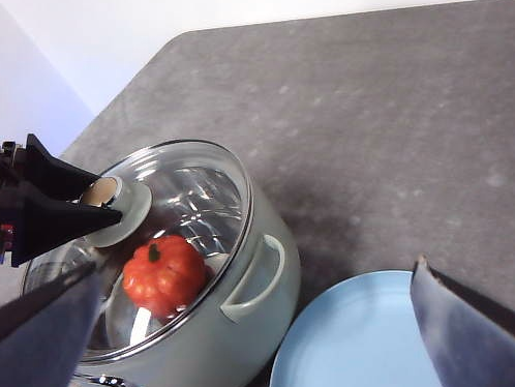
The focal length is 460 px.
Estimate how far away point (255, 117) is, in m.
0.716
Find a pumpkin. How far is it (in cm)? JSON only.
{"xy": [163, 274], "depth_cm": 43.0}
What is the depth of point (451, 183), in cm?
48.8
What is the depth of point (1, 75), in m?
1.326
